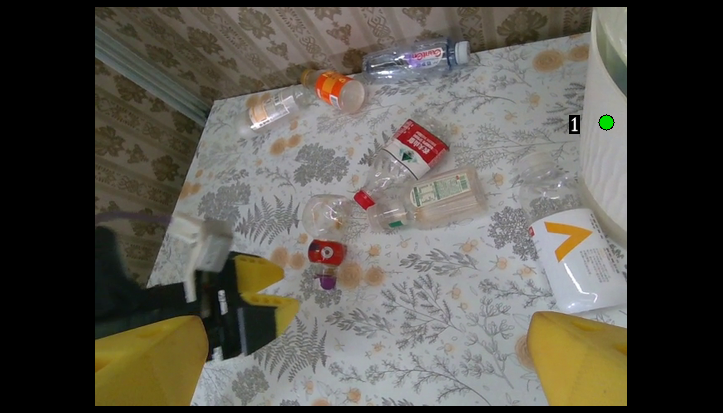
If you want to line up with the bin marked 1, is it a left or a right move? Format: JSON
{"estimate": "right"}
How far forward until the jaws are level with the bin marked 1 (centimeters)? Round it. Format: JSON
{"estimate_cm": 16}
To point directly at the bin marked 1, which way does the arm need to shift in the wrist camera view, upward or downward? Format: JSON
{"estimate": "up"}
